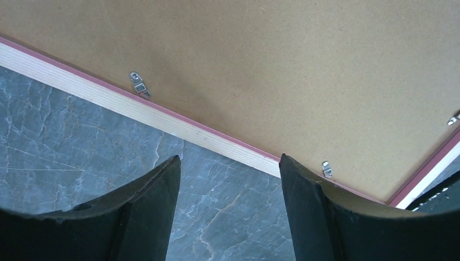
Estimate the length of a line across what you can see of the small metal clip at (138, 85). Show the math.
Actual size ≈ 2.4 cm
Edge pixels: (131, 72), (147, 99)
Apparent size = sqrt((147 - 131)^2 + (99 - 72)^2) = 31 px
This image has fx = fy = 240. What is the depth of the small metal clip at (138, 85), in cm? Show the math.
Distance = focal length * actual size / apparent size = 240 * 2.4 / 31 = 18.6 cm
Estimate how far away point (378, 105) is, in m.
0.22
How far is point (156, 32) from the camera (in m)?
0.17
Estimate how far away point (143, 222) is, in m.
0.09
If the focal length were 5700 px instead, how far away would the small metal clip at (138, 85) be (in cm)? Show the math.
Distance = focal length * actual size / apparent size = 5700 * 2.4 / 31 = 441.3 cm
